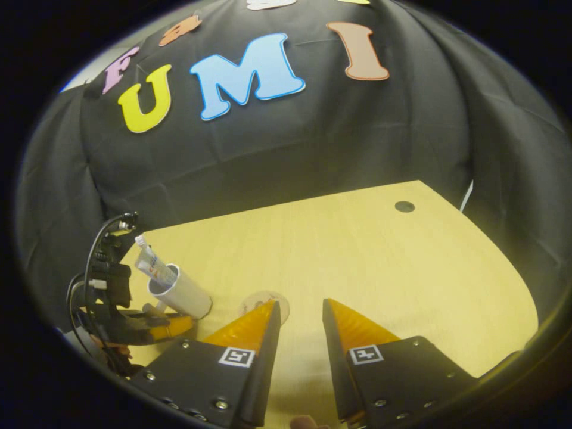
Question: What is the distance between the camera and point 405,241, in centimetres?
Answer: 34.2 centimetres

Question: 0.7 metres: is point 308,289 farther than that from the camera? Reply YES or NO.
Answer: NO

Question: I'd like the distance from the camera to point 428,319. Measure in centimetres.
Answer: 18.8 centimetres

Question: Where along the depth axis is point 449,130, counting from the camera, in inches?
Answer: 16.0 inches

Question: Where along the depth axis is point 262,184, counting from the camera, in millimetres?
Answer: 634 millimetres

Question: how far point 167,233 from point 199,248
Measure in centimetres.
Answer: 24.4 centimetres

